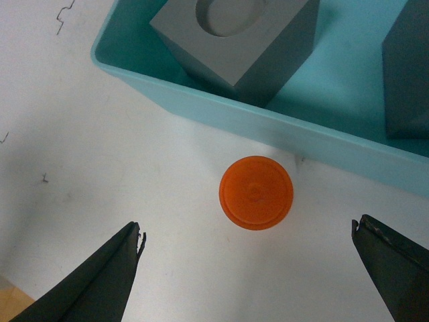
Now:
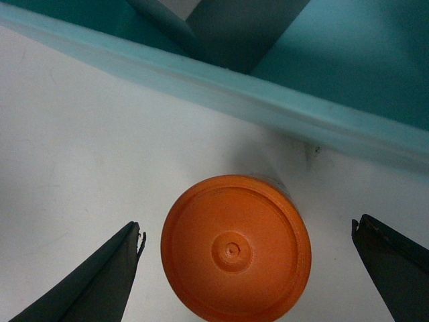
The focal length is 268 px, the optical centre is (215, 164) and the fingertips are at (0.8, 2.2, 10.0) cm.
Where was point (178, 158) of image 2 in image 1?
[212, 166]
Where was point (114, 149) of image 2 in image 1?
[168, 161]
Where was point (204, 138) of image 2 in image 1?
[229, 153]
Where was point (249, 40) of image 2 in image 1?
[261, 94]
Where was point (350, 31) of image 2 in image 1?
[320, 90]
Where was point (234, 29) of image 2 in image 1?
[255, 88]
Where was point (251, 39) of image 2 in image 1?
[262, 94]
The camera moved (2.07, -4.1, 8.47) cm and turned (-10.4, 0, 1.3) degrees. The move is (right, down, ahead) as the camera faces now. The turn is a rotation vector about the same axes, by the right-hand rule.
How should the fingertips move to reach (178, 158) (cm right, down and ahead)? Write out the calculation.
Match in image 1: (212, 166)
Lens distortion: small
With the camera's turn undone = (212, 166) rotated by (10.4, 0, -1.3) degrees = (211, 117)
Disparity in y = 117 - 158 = -41 px
Pixels from centre = 117 - 164 = -47 px
Depth = (focal length · move down - pixels from centre · move ahead) / disparity = (268 · (-4.1) - (-47) · 8.47) / (-41) = (-1098.8 - (-398.09)) / (-41) = -700.71 / (-41) = 17.1 cm
Right of the camera = (x - centre x) · depth / focal length = (178 - 215) · 17.1 / 268 = -2.4 cm
Down from the camera = (y - centre y) · depth / focal length = (158 - 164) · 17.1 / 268 = -0.4 cm
Offset = (right, down, depth) - fingertips = (-2.4, -0.4, 17.1) - (0.8, 2.2, 10.0) = (-3.2, -2.6, 7.1) cm
Between the fingers? no
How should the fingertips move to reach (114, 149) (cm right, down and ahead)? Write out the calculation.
Match in image 1: (168, 161)
Lens distortion: small
With the camera's turn undone = (168, 161) rotated by (10.4, 0, -1.3) degrees = (167, 113)
Disparity in x = 167 - 114 = 53 px
Pixels from centre = 167 - 215 = -48 px
Depth = (focal length · move right - pixels from centre · move ahead) / disparity = (268 · 2.07 - (-48) · 8.47) / 53 = (554.76 - (-406.56)) / 53 = 961.32 / 53 = 18.1 cm
Right of the camera = (x - centre x) · depth / focal length = (114 - 215) · 18.1 / 268 = -6.8 cm
Down from the camera = (y - centre y) · depth / focal length = (149 - 164) · 18.1 / 268 = -1.0 cm
Offset = (right, down, depth) - fingertips = (-6.8, -1.0, 18.1) - (0.8, 2.2, 10.0) = (-7.6, -3.2, 8.1) cm
Between the fingers? no
